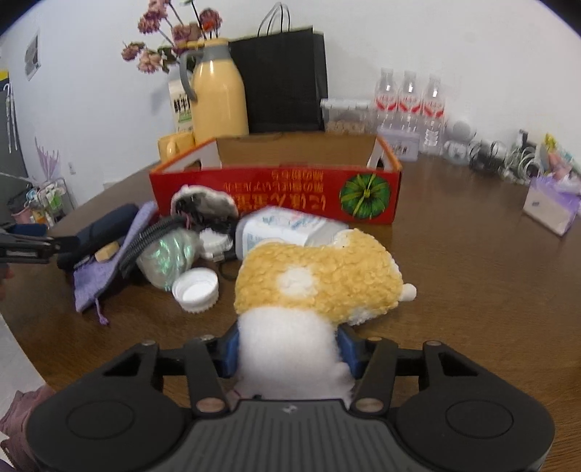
(1) How much further from the lens than the fluffy yellow-and-white plush toy at (320, 280) is the spot at (391, 252) (millimeters)? Digits only.
Solution: 143
(2) Tell me how far it is between the spot at (391, 252) and the brown wooden table at (472, 261). (Unit: millimeters) Digits only.
Solution: 98
(3) I want to know how far the fluffy yellow-and-white plush toy at (320, 280) is from the red cardboard box at (276, 192). (Unit: millimeters) Digits only.
Solution: 196
(4) The brown wooden table at (472, 261) or the spot at (284, 143): which one is nearer the camera?
Solution: brown wooden table at (472, 261)
